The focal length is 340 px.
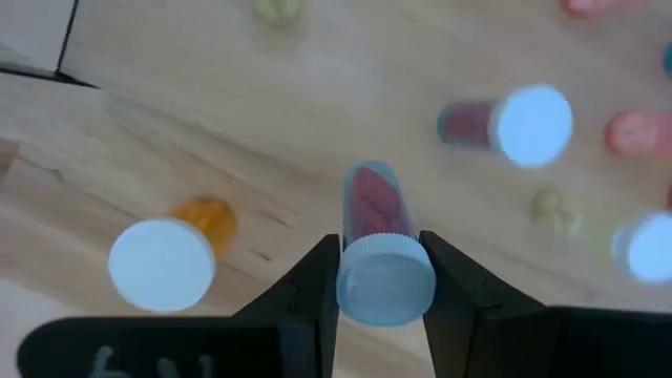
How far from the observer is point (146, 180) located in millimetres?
211

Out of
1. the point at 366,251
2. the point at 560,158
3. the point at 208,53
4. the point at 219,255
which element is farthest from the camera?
the point at 219,255

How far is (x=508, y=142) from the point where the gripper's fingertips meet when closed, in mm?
58

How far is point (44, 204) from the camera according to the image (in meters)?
0.208

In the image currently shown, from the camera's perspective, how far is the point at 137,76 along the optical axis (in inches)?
6.17

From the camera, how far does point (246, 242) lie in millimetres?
224

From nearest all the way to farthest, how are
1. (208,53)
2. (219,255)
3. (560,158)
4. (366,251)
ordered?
(366,251) → (208,53) → (560,158) → (219,255)

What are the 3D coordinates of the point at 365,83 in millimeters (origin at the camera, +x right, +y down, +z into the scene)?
(13, -52, 165)

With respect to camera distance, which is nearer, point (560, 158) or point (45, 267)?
point (560, 158)

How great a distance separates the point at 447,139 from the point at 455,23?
55 mm

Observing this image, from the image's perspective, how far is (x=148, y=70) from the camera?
0.514 feet

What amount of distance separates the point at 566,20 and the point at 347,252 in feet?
0.549

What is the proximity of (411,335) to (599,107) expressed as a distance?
0.606 ft

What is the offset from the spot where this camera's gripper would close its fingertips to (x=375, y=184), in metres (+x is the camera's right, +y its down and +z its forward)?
(0.002, -0.021, 0.012)

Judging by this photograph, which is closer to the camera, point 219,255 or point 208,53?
point 208,53

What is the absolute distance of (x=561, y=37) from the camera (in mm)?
167

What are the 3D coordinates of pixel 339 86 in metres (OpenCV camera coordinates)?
(0.000, -0.050, 0.165)

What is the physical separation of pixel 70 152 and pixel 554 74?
275mm

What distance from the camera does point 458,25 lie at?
6.40 inches

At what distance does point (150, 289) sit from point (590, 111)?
235 mm

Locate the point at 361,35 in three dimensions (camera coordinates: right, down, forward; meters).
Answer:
(0.011, -0.073, 0.160)

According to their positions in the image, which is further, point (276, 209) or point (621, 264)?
point (276, 209)

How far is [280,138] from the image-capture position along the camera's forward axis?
0.551ft

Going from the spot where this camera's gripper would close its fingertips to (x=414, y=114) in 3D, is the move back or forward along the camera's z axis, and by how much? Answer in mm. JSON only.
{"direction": "forward", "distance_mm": 61}

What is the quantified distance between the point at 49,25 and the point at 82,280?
0.507ft

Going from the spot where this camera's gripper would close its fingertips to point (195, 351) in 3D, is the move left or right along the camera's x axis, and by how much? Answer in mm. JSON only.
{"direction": "left", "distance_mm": 26}

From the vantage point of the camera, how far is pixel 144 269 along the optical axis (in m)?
0.154
